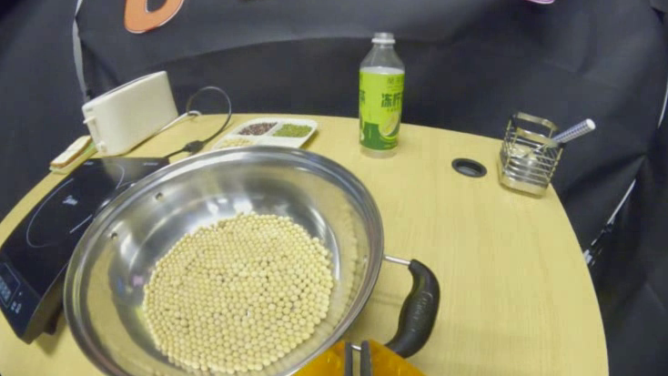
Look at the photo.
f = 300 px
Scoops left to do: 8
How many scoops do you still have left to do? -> 8 scoops
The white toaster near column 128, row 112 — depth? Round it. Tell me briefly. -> Looks like 50 cm.
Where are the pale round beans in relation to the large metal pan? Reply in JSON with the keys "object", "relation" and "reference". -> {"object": "pale round beans", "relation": "in", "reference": "large metal pan"}
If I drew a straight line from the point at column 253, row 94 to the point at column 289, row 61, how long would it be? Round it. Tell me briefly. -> Estimated: 15 cm.
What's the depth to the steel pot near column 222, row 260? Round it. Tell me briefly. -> Roughly 25 cm from the viewpoint.
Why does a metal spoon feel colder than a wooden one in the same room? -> Metal conducts heat away from your hand faster than wood does.
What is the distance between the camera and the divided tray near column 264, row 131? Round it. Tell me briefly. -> Somewhere near 53 cm.
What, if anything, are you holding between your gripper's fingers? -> Nothing that can be seen
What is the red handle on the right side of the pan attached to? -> The handle is black, not red, and it is attached to the side of the metal pan.
